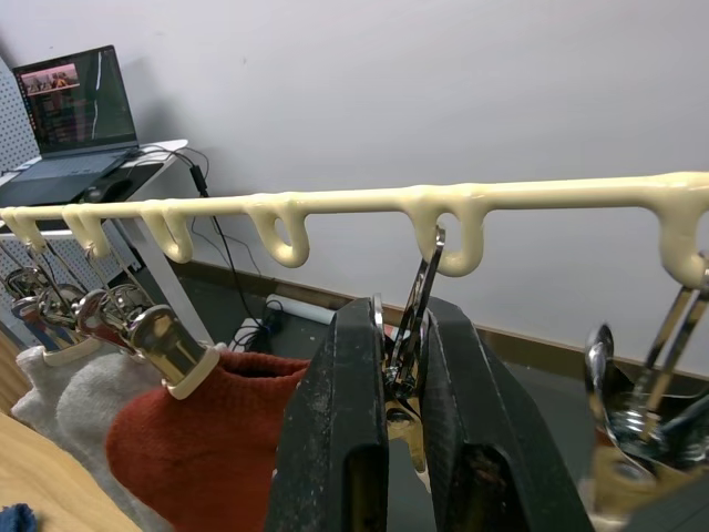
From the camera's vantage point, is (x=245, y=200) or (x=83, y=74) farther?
(x=83, y=74)

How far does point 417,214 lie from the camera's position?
0.246 feet

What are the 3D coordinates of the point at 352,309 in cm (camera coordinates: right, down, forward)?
(0.0, 1.0, 8.9)

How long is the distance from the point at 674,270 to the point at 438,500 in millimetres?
55

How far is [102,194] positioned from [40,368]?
2.684 ft

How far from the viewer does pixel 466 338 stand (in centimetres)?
7.9

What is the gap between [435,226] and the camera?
2.91 inches

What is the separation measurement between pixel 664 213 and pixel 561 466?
0.134 ft

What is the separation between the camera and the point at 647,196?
6.5 cm

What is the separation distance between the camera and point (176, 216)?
0.111 m

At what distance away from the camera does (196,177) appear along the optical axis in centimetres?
101.6

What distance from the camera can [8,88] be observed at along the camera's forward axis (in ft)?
3.838

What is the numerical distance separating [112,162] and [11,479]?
81.8 cm

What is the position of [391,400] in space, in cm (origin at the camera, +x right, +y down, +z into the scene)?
(0.8, 2.9, 8.9)

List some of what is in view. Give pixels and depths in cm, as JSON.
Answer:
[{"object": "clip", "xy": [415, 321], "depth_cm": 8.9}]

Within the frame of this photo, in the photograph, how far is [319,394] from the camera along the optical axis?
0.227 ft

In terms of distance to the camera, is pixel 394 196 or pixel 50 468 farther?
pixel 50 468

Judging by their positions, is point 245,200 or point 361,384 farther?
point 245,200
